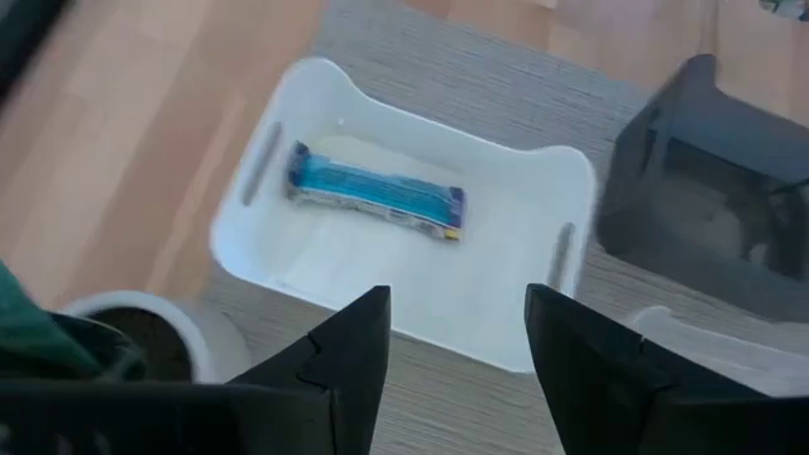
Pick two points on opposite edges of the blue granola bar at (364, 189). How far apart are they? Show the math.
Real size: about 12.9 cm
Endpoints: (288, 169), (462, 216)
Size in pixels = sqrt((462 - 288)^2 + (216 - 169)^2) = 180 px
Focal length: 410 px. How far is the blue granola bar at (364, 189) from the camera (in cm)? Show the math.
Distance = focal length * real size / size in pixels = 410 * 12.9 / 180 = 29.4 cm
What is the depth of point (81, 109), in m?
0.304
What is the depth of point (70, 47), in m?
0.315
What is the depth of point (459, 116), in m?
0.339
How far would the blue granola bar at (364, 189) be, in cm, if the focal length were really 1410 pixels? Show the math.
Distance = focal length * real size / size in pixels = 1410 * 12.9 / 180 = 101.0 cm
